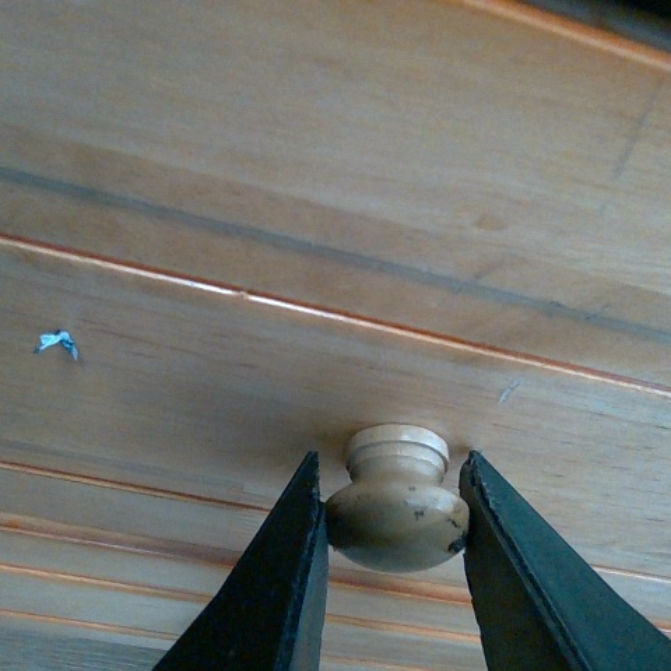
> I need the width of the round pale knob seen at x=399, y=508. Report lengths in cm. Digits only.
2.0
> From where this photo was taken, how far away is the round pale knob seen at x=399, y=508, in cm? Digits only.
8.2
